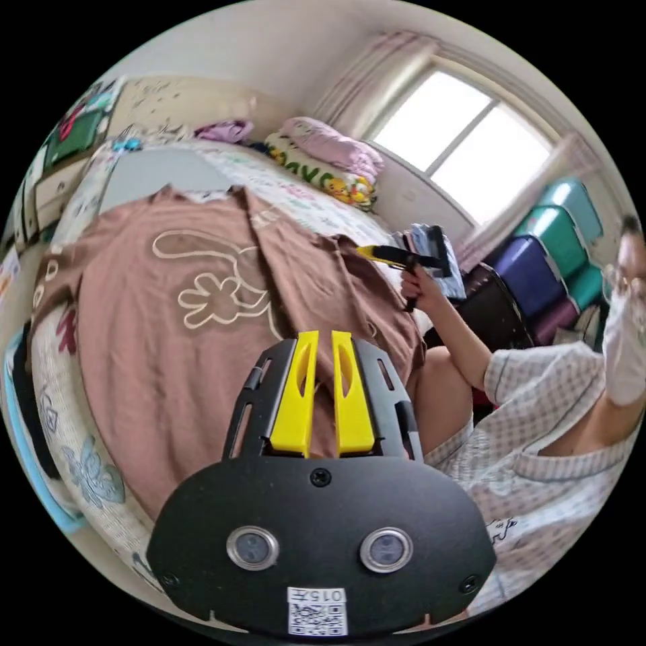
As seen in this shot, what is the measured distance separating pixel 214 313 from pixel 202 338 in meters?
0.056

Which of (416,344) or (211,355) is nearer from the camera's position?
(211,355)

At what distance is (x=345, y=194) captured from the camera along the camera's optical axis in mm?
1452

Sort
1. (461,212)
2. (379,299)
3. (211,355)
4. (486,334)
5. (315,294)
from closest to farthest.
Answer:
(211,355) < (315,294) < (379,299) < (486,334) < (461,212)

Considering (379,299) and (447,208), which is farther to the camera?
(447,208)

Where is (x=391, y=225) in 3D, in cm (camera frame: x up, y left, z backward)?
(124.3, -79.3, -200.3)

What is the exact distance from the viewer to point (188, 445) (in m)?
0.172

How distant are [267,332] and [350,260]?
44.5cm

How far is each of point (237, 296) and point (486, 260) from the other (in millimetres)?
2053

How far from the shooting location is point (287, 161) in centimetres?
140.6

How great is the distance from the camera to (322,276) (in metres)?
0.542

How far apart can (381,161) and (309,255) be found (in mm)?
1922

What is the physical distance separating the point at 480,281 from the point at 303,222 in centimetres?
132.4

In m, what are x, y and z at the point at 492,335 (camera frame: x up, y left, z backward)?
(-0.057, -1.309, -1.137)

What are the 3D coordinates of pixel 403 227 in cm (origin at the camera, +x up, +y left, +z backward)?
(118.3, -91.0, -193.7)

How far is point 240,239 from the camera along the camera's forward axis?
45.4 centimetres

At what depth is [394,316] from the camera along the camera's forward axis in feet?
2.046

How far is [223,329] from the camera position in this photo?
300 millimetres

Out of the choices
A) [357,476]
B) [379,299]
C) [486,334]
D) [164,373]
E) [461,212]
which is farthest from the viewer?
[461,212]

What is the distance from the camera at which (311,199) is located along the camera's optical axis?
1.080 meters

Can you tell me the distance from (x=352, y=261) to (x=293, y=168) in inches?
60.63

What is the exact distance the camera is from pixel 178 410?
191 mm

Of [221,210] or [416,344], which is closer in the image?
[221,210]
